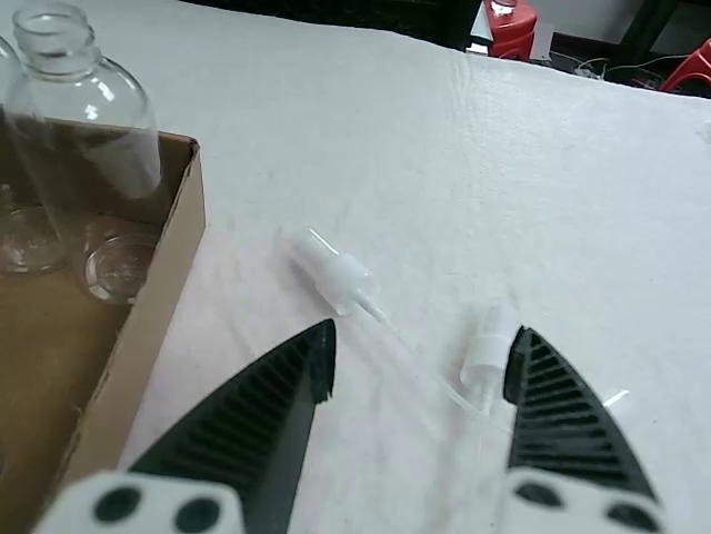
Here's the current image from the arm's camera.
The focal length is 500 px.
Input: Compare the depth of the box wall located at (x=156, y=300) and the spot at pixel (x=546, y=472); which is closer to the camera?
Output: The spot at pixel (x=546, y=472).
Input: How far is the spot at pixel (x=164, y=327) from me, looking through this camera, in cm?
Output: Approx. 20.2 centimeters.
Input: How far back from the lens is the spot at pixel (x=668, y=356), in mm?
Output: Approx. 238 millimeters.
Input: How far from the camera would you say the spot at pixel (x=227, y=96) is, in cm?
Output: Approx. 30.8 centimeters.
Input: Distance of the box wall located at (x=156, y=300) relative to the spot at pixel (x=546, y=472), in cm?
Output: Approx. 14.3 centimeters.
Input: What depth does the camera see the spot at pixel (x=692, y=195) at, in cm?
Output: Approx. 31.5 centimeters.
